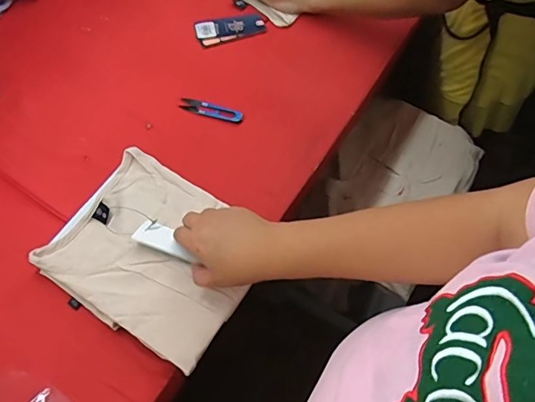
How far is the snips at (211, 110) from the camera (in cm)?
73.6
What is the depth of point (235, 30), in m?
0.810
